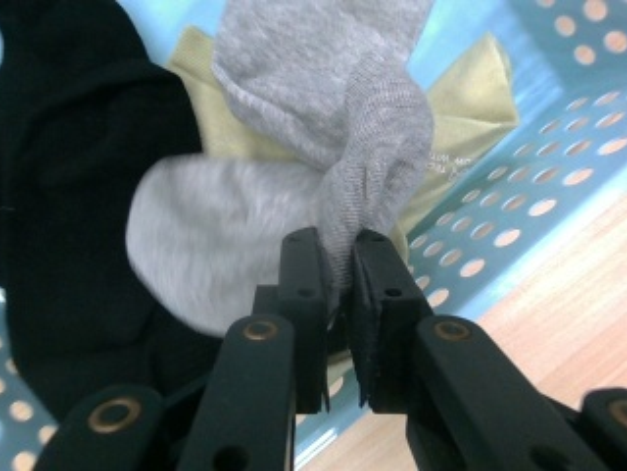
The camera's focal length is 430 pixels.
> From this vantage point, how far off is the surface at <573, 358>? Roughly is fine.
23 cm
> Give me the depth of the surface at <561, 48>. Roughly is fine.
19 cm
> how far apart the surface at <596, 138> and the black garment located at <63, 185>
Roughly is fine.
20 cm
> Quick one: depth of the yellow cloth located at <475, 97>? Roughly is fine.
17 cm
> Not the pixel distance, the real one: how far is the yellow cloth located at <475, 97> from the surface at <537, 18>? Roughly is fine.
5 cm
